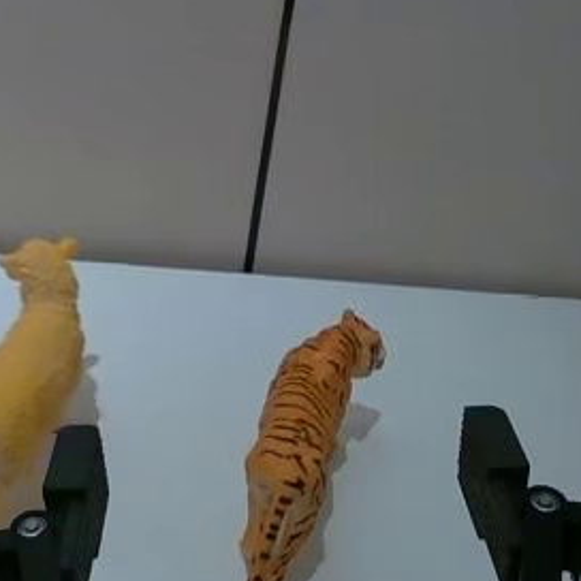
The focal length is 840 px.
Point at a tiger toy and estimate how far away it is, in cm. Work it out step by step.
Pixel: (306, 443)
Edges: (253, 446), (331, 475)
Span in the image = √((331 - 253)² + (475 - 446)²) = 83 px
Physical span ≈ 2.4 cm
Depth = focal length × physical span / span in the image = 840 × 2.4 / 83 = 24.3 cm
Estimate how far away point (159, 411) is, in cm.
31.2
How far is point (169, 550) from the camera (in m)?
0.262
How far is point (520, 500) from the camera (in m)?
0.157
